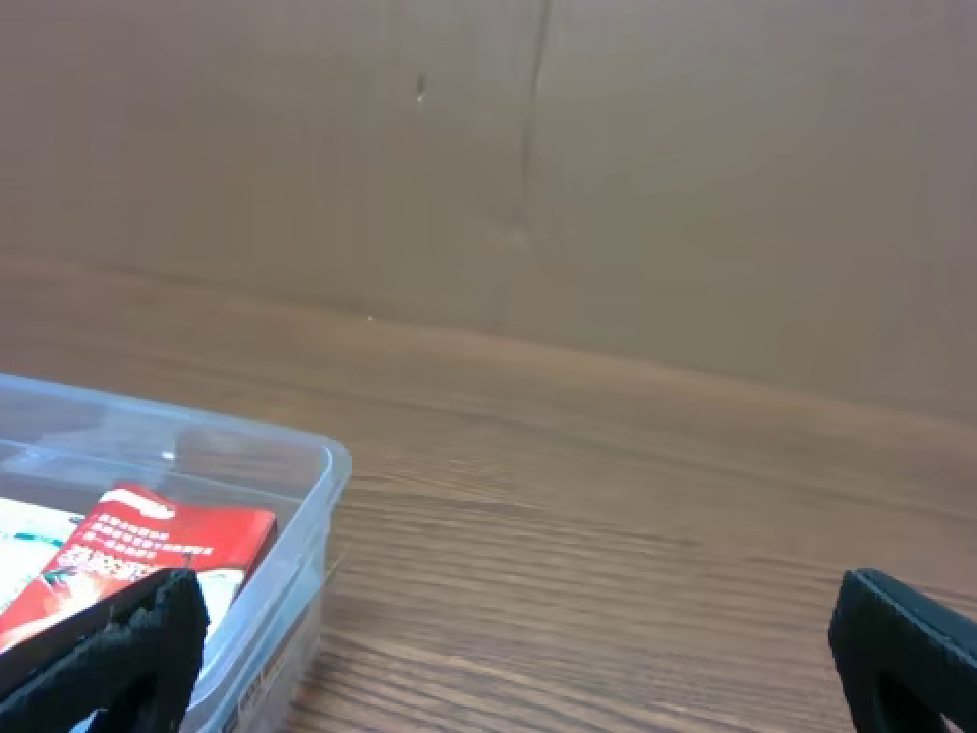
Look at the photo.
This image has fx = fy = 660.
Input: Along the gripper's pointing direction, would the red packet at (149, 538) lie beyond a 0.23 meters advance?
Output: No
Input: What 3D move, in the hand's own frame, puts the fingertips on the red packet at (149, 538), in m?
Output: 0.141 meters left / 0.097 meters down / 0.132 meters forward
